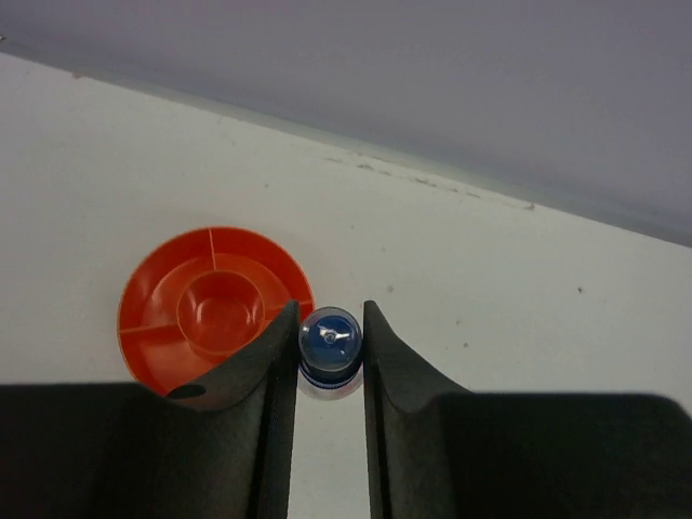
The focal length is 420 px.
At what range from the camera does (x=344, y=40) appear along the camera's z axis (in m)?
0.393

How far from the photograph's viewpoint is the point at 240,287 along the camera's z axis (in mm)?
330

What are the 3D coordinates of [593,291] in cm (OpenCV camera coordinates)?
(31.9, 3.8, 55.5)

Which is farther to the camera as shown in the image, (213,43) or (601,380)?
(601,380)

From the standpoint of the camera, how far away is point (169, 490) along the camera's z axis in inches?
1.80

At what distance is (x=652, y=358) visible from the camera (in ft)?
1.805

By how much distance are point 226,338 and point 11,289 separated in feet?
0.692

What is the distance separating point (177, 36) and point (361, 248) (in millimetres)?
286

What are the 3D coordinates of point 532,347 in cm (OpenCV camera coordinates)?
(21.6, 10.2, 50.5)

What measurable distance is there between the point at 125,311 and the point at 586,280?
539mm

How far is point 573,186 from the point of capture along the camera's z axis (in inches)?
22.50

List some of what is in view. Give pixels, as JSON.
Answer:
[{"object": "clear blue-capped tube", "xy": [330, 353]}]

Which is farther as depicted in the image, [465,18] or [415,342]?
[415,342]

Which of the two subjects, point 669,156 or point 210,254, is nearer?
point 210,254

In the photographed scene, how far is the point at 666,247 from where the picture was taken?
0.616 metres

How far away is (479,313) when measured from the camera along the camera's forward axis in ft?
1.637

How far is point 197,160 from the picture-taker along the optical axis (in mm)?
458

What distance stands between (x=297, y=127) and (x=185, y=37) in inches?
5.87
